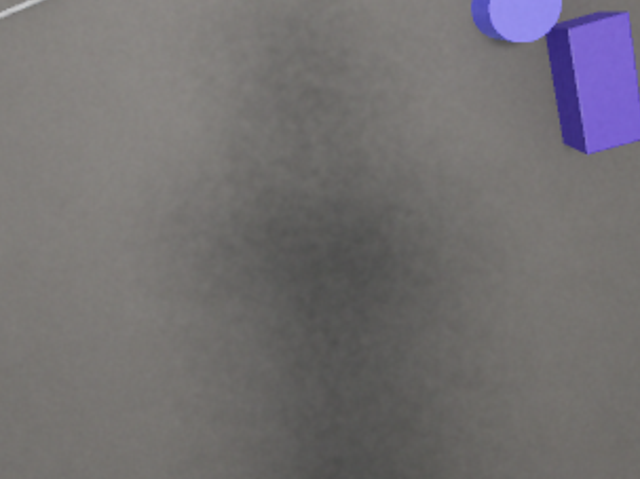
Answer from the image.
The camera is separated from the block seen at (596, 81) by fifteen inches.
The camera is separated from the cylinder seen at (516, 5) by fourteen inches.
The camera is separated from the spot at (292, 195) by sixteen inches.
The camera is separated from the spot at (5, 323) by seventeen inches.
